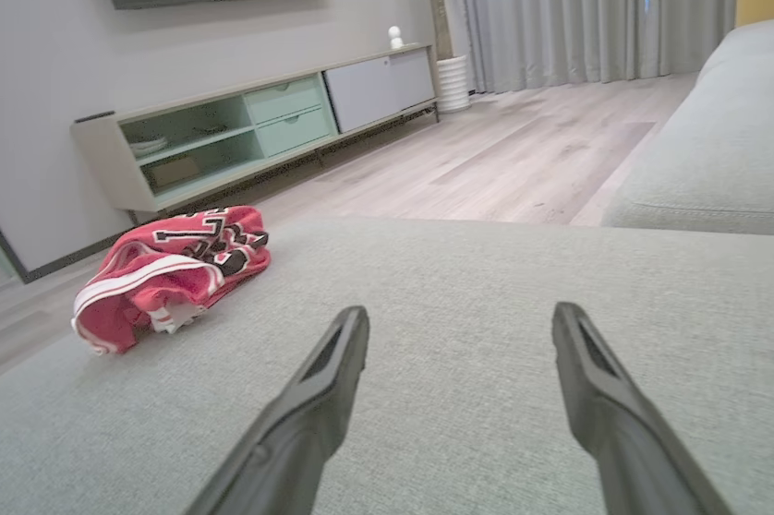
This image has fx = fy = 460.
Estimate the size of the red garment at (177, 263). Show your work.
Real size ≈ 20.3 cm
Edge pixels: (75, 331), (258, 210)
Size in the image = √((258 − 75)² + (331 − 210)²) = 219 px
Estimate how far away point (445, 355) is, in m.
0.278
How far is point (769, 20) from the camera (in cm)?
208.2
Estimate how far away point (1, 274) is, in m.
1.962
